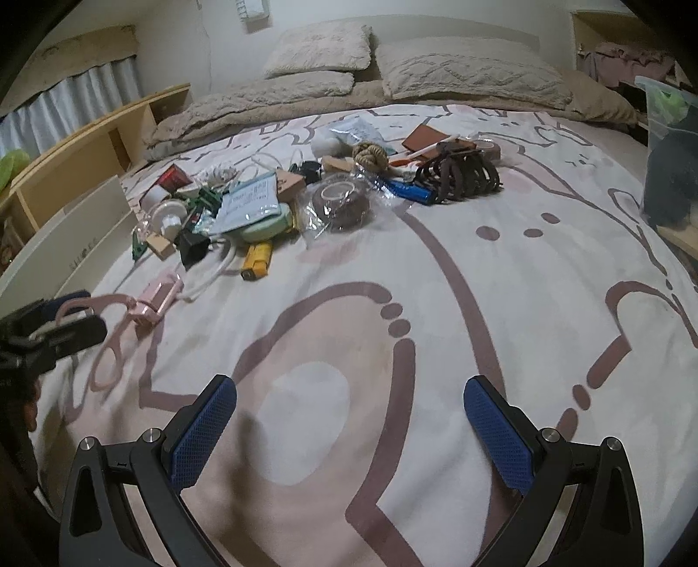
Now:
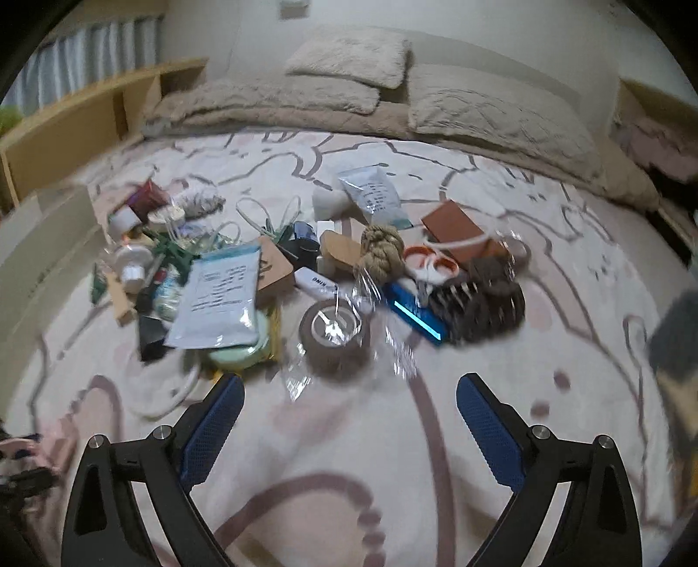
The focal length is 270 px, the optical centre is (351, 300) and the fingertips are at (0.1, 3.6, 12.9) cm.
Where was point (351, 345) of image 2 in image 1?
[352, 196]
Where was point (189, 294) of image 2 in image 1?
[223, 210]
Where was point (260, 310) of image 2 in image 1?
[281, 202]
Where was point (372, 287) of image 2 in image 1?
[364, 174]
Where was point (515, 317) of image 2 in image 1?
[490, 181]
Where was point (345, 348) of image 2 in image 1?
[347, 198]
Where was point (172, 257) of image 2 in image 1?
[204, 202]
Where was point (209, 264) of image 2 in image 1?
[236, 193]
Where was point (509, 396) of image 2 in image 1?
[500, 226]
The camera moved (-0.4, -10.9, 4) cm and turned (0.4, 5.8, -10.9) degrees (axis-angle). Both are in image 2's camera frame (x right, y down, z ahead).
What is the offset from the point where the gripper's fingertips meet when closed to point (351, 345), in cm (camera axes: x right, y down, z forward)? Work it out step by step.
In image 1: (352, 196)
Lens distortion: small
With the camera's turn undone = (352, 196) rotated by (-0.4, -5.8, 10.9) degrees = (344, 198)
Parallax in y = 198 − 345 = -147 px
Pixels from centre = 198 − 300 = -102 px
Depth = (focal length × move down − pixels from centre × move ahead) / parallax = (270 × (-10.9) − (-102) × 4) / (-147) = (-2943 − (-408)) / (-147) = -2535 / (-147) = 17.2 cm
Right of the camera = (x − centre x) × depth / focal length = (351 − 351) × 17.2 / 270 = 0.0 cm
Down from the camera = (y − centre y) × depth / focal length = (345 − 300) × 17.2 / 270 = 2.9 cm
From the fingertips = (right, down, depth) − fingertips = (0.0, 2.9, 17.2) − (0.1, 3.6, 12.9) = (-0.1, -0.7, 4.3) cm
Between the fingers? no
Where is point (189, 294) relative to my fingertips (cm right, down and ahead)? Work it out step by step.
In image 1: (223, 210)
Lens distortion: too large to triangulate
Depth ≈ 18.6 cm
Right of the camera ≈ -12.8 cm
Down from the camera ≈ -0.5 cm
From the fingertips = (right, down, depth) − fingertips = (-12.8, -0.5, 18.6) − (0.1, 3.6, 12.9) = (-12.9, -4.1, 5.7) cm
Between the fingers? no
